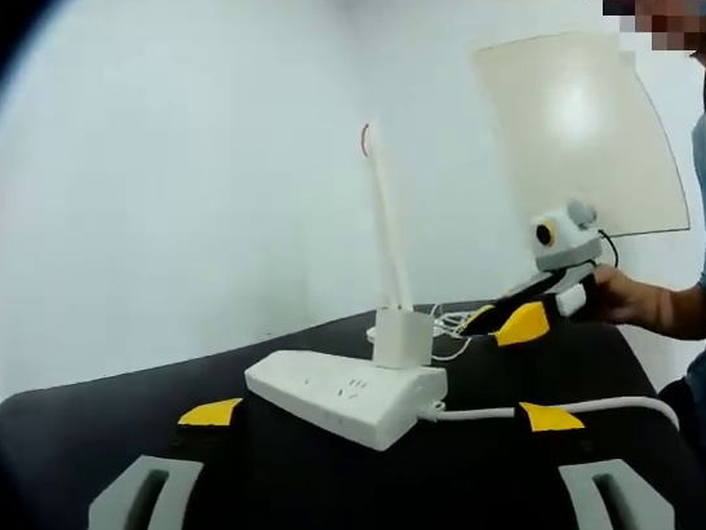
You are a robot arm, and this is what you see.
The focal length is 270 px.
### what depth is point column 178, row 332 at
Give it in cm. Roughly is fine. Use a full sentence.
The z-distance from the camera to point column 178, row 332 is 47 centimetres.

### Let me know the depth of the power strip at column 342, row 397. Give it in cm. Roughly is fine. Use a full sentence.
From the lens, the power strip at column 342, row 397 is about 19 centimetres away.

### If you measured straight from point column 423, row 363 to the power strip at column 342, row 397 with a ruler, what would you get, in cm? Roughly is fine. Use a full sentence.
Measured point to point, point column 423, row 363 and the power strip at column 342, row 397 are 10 centimetres apart.

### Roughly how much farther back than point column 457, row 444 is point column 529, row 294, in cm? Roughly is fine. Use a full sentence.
The offset in depth of point column 529, row 294 relative to point column 457, row 444 is 11 centimetres.

